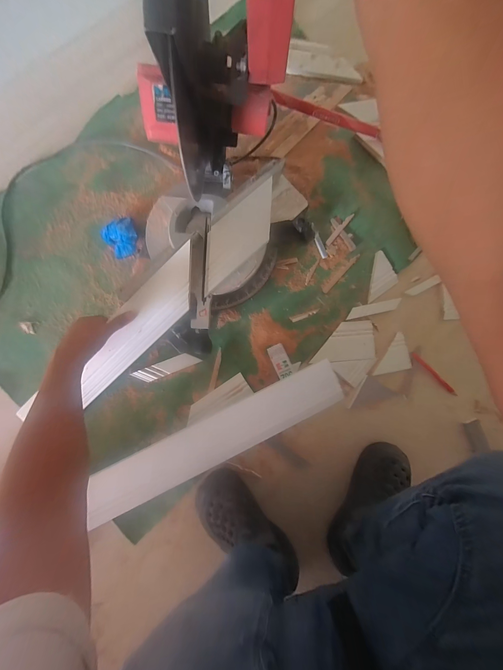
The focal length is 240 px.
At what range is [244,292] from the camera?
1.803ft

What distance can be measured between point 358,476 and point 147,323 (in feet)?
1.93

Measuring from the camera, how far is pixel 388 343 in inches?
23.70

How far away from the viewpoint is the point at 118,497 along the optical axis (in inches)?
18.54

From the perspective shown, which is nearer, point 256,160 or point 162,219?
point 162,219

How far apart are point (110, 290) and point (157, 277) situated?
0.626 feet

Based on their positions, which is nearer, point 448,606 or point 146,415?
point 448,606

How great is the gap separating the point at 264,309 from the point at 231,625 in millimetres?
508

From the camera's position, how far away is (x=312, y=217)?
0.64 m

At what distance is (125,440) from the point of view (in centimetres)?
55.3

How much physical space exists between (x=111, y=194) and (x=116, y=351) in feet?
1.30

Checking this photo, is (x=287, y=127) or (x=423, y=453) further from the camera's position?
(x=287, y=127)

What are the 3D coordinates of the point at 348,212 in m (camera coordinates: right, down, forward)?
(0.247, -0.313, 0.606)

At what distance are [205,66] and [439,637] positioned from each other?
65.8 centimetres

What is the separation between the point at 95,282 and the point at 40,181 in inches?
10.83

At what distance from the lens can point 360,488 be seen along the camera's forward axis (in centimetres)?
54.2

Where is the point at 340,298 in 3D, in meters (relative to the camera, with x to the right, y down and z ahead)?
(0.228, -0.094, 0.608)

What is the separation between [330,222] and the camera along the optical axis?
24.57 inches

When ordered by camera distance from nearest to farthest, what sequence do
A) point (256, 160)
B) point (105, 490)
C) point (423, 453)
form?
1. point (105, 490)
2. point (423, 453)
3. point (256, 160)

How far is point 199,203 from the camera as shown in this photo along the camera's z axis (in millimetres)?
505

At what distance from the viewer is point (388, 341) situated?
60.2 centimetres

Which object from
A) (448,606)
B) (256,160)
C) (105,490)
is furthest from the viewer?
(256,160)

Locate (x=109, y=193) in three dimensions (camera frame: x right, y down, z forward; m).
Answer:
(-0.348, -0.348, 0.586)
